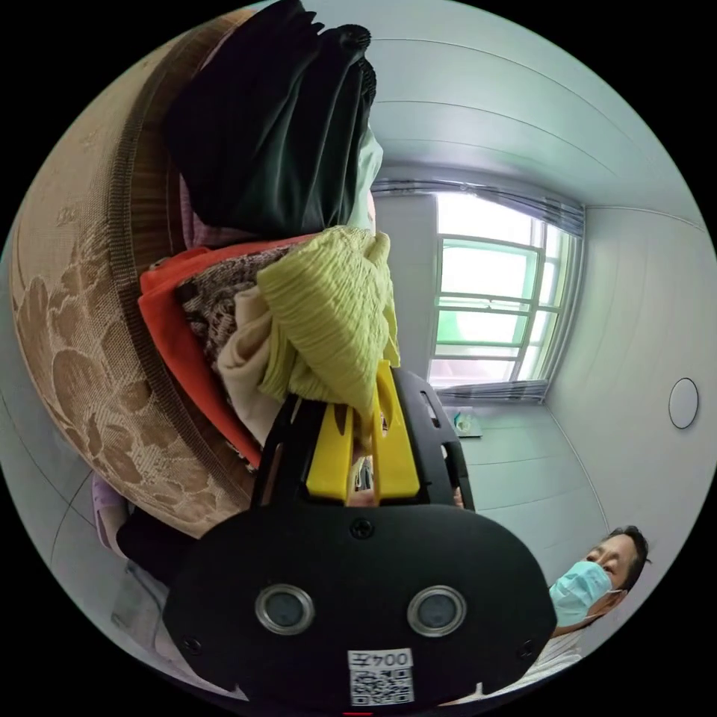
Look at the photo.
I want to know how far pixel (447, 283) is from the camera.
[A] 263 centimeters [B] 460 centimeters [C] 1411 centimeters [D] 806 centimeters
[A] 263 centimeters
I want to know how far pixel (473, 246) is from the camera.
[A] 230 centimeters [B] 53 centimeters [C] 110 centimeters [D] 25 centimeters
[A] 230 centimeters
I want to know how far pixel (467, 347) is from the camera.
[A] 597 centimeters [B] 157 centimeters [C] 1162 centimeters [D] 306 centimeters
[D] 306 centimeters
I want to know how far pixel (459, 422) is from the camera.
[A] 304 centimeters [B] 598 centimeters
[A] 304 centimeters
I want to know how far pixel (429, 303) is from the camera.
[A] 142 centimeters [B] 534 centimeters [C] 275 centimeters
[C] 275 centimeters
I want to know how far pixel (493, 343) is from the camera.
[A] 629 centimeters [B] 295 centimeters
[B] 295 centimeters
